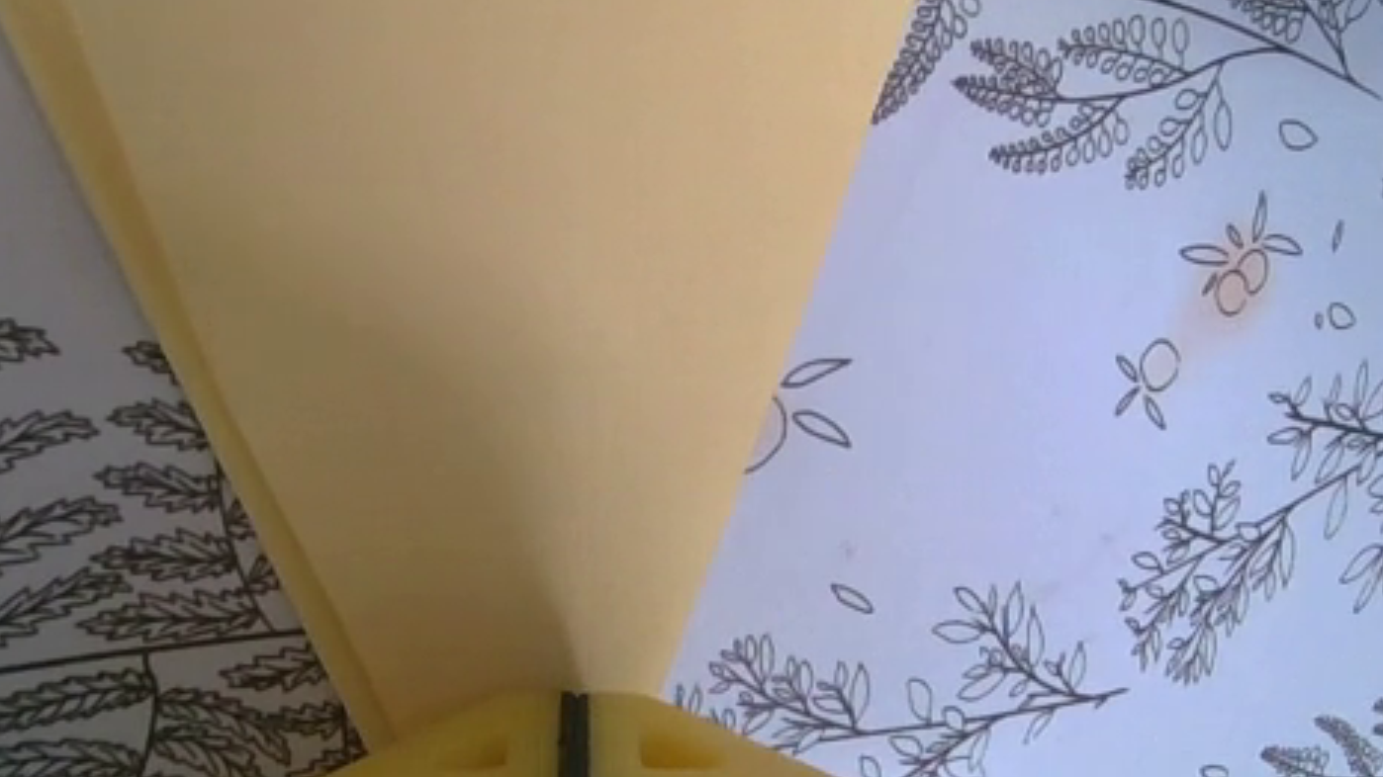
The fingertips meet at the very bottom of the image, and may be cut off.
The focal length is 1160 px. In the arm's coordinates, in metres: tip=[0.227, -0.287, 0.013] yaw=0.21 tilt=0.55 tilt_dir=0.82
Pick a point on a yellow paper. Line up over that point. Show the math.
Yellow paper: pixel (485, 209)
Spot straight below the gripper: (560, 739)
Offset right in the picture ≈ -0.006 m
Offset up in the picture ≈ 0.044 m
Picture right, in the arm's axes = (cos(yaw), sin(yaw)) = (cos(0.21), sin(0.21)) = (0.978, 0.208)
Picture up, in the arm's axes = (-sin(yaw), cos(yaw)) = (-0.208, 0.978)
Move = offset right × picture right + offset up × picture up = -0.006 × (0.978, 0.208) + 0.044 × (-0.208, 0.978) = (-0.015, 0.042) m
Target = tip + move = (0.227, -0.287) + (-0.015, 0.042) = (0.212, -0.245) m
Distance to move = √((-0.015)² + 0.042²) = 0.045 m
Already lined up (within 0.02 m)? 0.045 ≥ 0.02, so no
